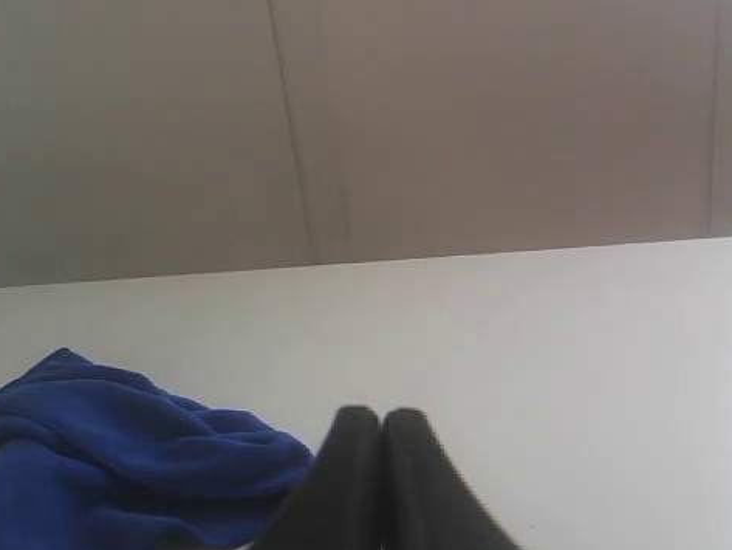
### What's the camera's distance to the spot at pixel (601, 467)? Round it.
Estimated at 44 centimeters.

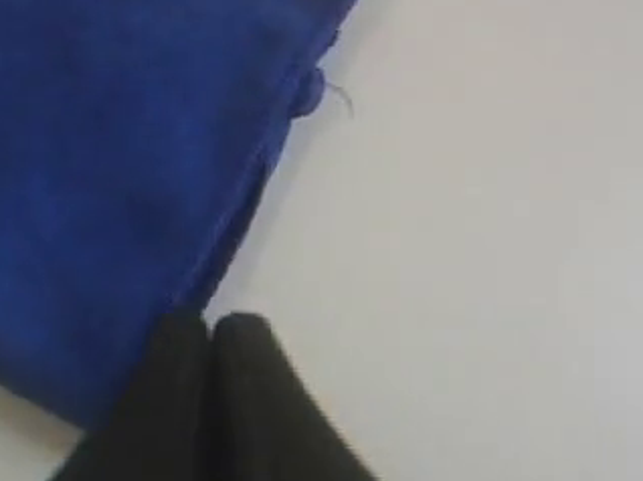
### What's the camera's distance to the spot at pixel (514, 15)? Round it.
Estimated at 34 centimeters.

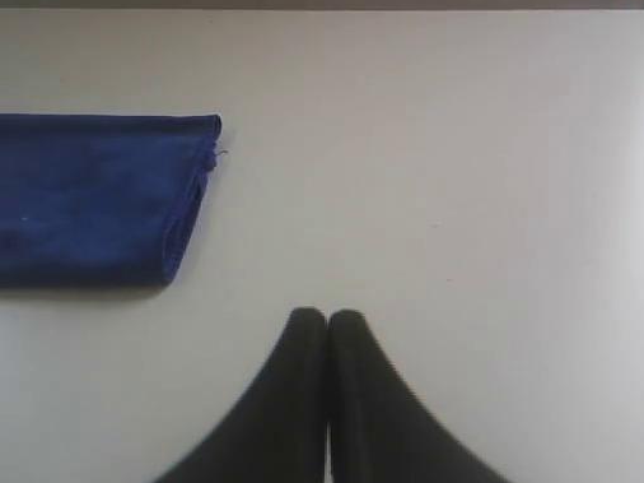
### What's the camera's distance to the spot at pixel (625, 273)? Round it.
Estimated at 35 centimeters.

